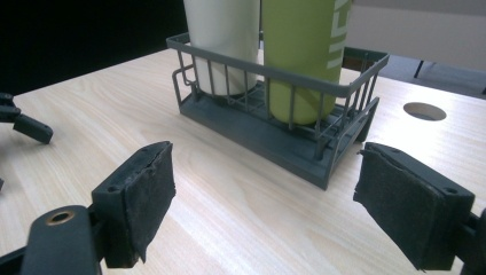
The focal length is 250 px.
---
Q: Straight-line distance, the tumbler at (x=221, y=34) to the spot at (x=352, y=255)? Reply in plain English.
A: Approximately 228 mm.
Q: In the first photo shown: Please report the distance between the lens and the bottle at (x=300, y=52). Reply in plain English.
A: Somewhere near 194 mm.
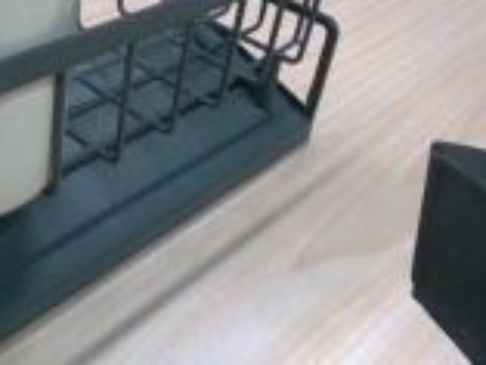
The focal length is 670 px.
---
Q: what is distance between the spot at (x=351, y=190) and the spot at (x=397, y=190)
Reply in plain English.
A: I'd say 22 mm.
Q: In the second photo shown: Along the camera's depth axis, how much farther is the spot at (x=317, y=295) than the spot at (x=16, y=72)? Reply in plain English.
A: Approximately 103 mm.
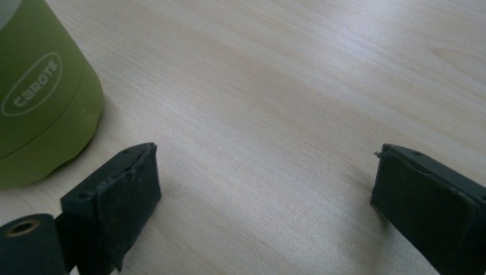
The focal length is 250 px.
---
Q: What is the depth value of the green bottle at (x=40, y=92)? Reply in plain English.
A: Roughly 78 mm from the viewpoint.
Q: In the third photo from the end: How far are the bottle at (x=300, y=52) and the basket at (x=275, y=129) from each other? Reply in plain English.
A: Roughly 103 mm in a straight line.
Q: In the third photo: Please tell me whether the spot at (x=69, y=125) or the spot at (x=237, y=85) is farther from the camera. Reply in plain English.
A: The spot at (x=237, y=85), by depth.
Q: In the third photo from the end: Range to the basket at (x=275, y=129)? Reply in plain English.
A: I'd say 279 mm.
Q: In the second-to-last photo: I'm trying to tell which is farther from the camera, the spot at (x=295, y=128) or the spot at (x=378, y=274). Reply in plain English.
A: Probably the spot at (x=295, y=128).
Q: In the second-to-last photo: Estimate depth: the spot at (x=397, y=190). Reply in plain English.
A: Roughly 318 mm.
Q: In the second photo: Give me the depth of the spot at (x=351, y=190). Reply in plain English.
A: The spot at (x=351, y=190) sits about 311 mm away.
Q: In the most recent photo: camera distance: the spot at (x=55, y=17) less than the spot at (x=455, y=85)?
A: Yep.
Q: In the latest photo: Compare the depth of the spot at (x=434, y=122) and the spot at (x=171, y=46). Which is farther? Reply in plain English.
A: Probably the spot at (x=171, y=46).
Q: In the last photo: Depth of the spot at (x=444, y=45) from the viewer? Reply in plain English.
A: Close to 141 mm.
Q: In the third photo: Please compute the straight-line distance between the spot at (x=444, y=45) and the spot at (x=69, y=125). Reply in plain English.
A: It comes to 191 mm.
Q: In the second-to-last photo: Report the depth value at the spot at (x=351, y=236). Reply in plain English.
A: Roughly 287 mm from the viewpoint.
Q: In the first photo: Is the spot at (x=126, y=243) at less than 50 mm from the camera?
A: Nope.
